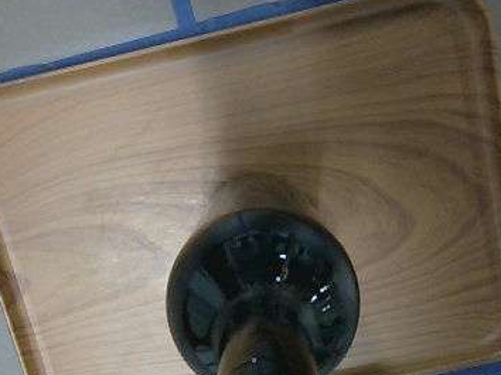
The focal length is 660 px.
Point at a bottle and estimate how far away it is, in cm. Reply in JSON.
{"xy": [263, 293], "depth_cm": 22.2}
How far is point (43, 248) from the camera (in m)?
0.39
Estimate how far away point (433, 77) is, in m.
0.37
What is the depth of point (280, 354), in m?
0.18
